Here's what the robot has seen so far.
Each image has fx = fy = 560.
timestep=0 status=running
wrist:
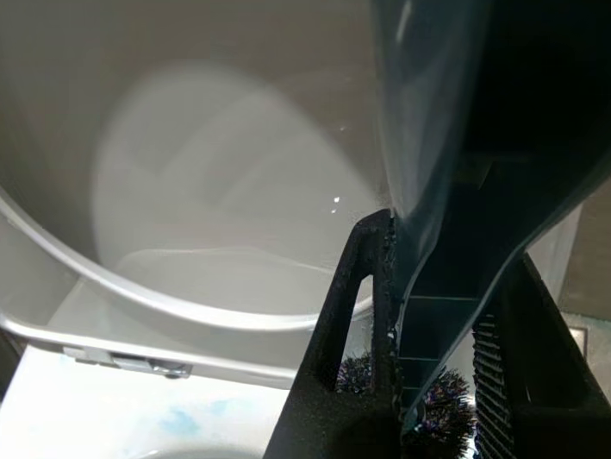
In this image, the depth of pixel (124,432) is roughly 17.0 inches.
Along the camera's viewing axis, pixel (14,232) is 13.5 inches out.
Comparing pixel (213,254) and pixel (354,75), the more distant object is pixel (213,254).
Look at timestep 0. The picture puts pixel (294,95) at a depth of 10.8 inches.
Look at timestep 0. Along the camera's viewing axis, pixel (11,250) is 14.2 inches out.
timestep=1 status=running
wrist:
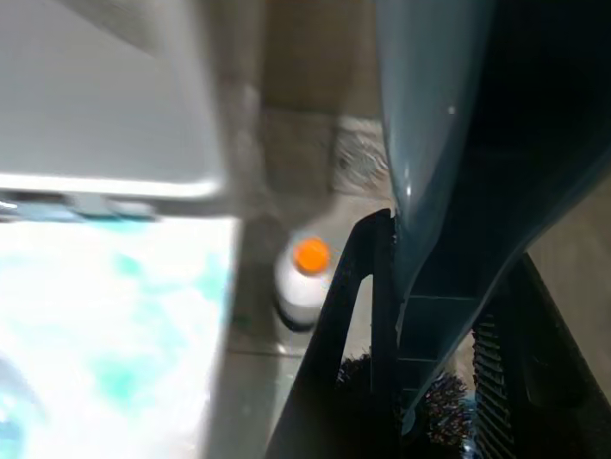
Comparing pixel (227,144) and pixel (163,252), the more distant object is pixel (163,252).
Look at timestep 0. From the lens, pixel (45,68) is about 11.9 inches away.
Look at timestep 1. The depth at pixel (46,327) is 12.5 inches.
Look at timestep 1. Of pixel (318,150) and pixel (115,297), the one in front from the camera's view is pixel (115,297).
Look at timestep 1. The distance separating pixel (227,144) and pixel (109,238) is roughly 4.0 inches.
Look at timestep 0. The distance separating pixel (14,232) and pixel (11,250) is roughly 1.0 inches.
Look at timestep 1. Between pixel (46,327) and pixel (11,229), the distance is 2.3 inches.
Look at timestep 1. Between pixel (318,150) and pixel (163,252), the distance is 21.3 inches.
